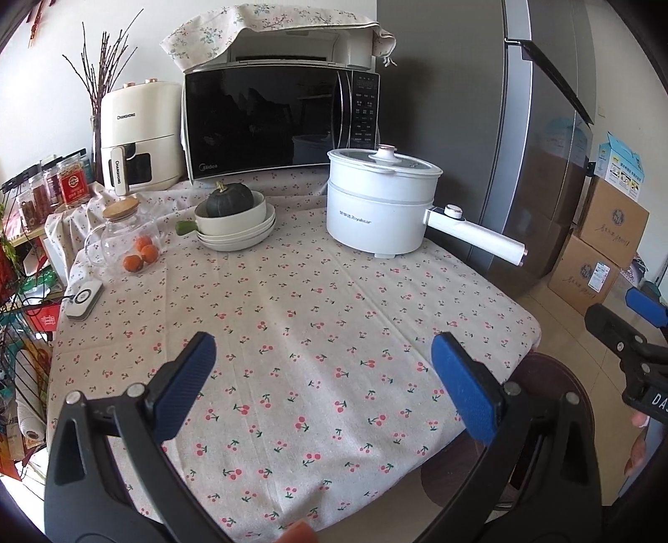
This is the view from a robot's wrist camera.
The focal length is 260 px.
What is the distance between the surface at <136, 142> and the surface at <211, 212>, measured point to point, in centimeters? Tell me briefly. The surface at <136, 142> and the surface at <211, 212> sit about 28.8 cm from each other.
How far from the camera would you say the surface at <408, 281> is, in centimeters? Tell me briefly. The surface at <408, 281> appears at a camera distance of 43.1 cm.
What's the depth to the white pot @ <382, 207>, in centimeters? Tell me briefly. The camera sees the white pot @ <382, 207> at a depth of 42.7 cm.
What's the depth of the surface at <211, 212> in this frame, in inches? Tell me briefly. From the lens, the surface at <211, 212> is about 17.8 in away.
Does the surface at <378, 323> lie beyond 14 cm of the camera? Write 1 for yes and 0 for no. 1
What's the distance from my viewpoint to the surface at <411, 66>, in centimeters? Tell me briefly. Seen from the camera, the surface at <411, 66> lies at a depth of 56.7 cm.
